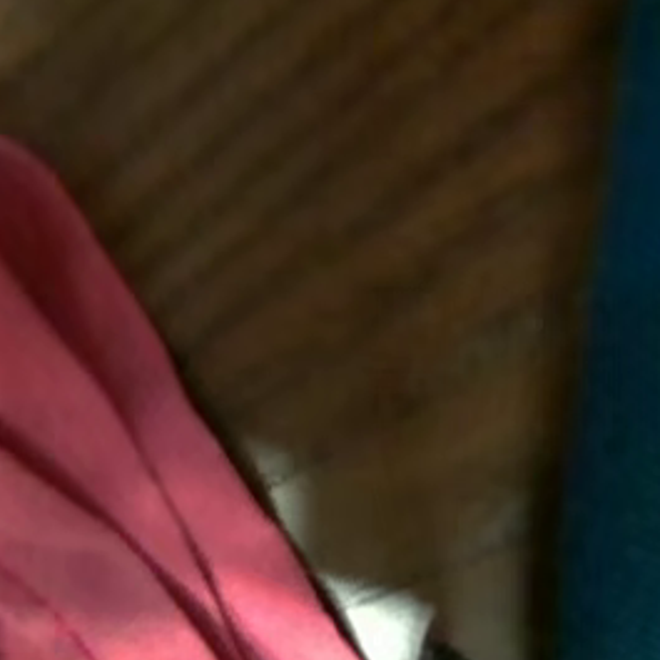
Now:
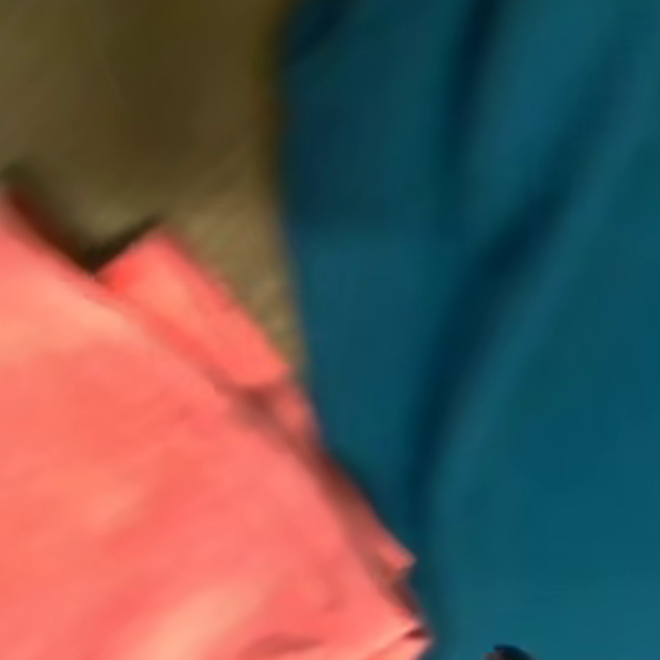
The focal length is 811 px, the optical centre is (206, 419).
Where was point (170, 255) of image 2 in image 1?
out of view
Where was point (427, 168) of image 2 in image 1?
out of view
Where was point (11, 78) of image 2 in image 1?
out of view
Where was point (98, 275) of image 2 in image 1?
out of view
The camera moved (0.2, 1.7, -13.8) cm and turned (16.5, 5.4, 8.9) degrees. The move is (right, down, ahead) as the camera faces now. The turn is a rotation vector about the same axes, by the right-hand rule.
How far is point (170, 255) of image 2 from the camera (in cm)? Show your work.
Same point in image 1: out of view, so can't triangulate
Depth by eye ≈ 21.5 cm
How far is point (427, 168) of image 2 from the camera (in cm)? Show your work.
Same point in image 1: out of view, so can't triangulate
Depth by eye ≈ 20.1 cm
